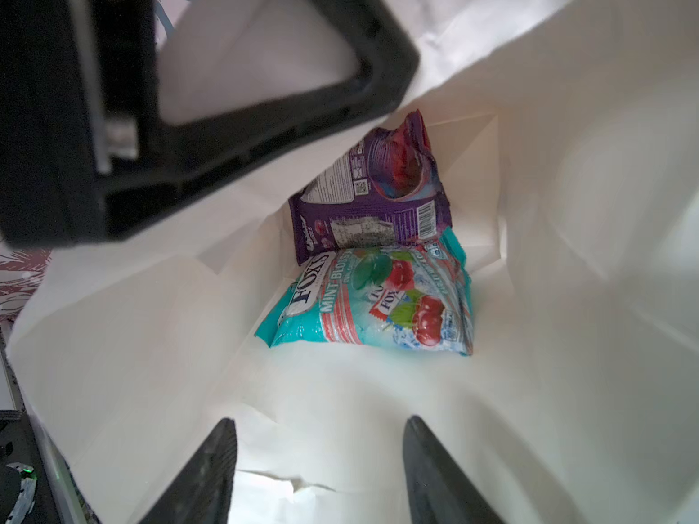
Input: What lateral offset do the fingertips have to make up to be aligned with the purple packet near <376, 198> in centimeters?
Output: Right: 6 cm
Input: By how much should the gripper move forward to bring its tips level with the purple packet near <376, 198> in centimeters?
Output: 22 cm
